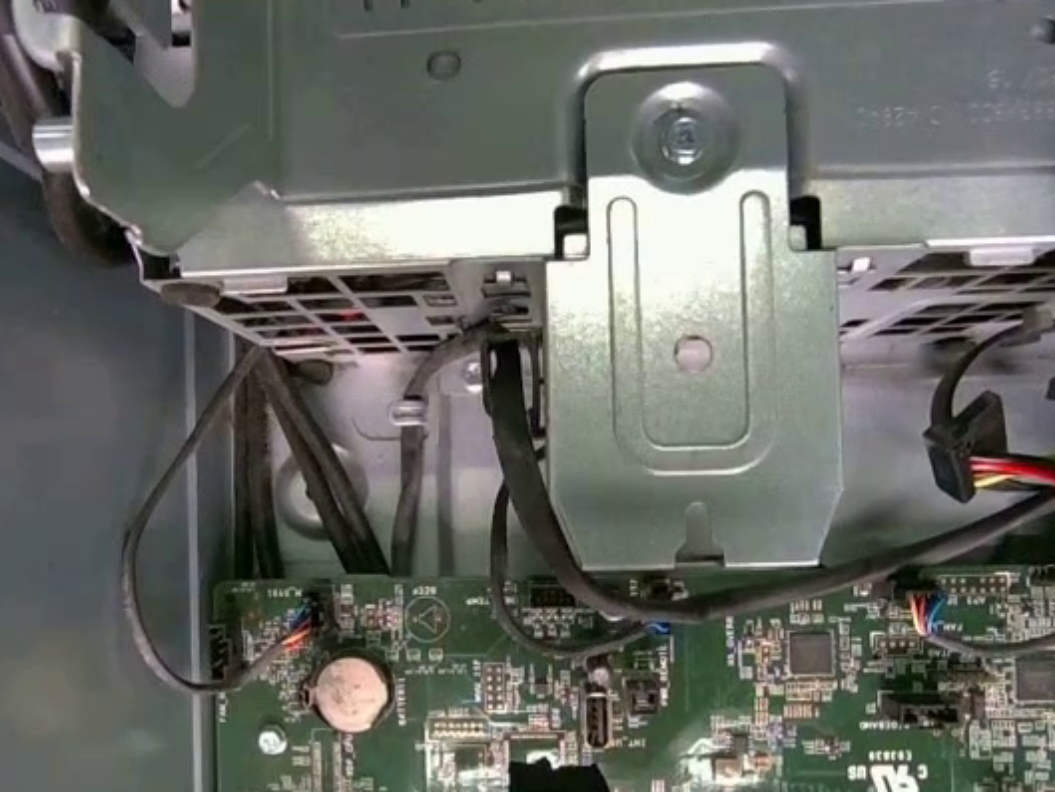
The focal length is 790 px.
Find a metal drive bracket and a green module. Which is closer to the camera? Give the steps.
Metal drive bracket: at (691, 326), depth ~ 13.1 cm
Green module: at (806, 735), depth ~ 20.8 cm
Depths: 13.1 < 20.8
Closer to the camera: metal drive bracket
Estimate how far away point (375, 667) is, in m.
0.210
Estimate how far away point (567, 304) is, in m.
0.132
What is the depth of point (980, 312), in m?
0.187
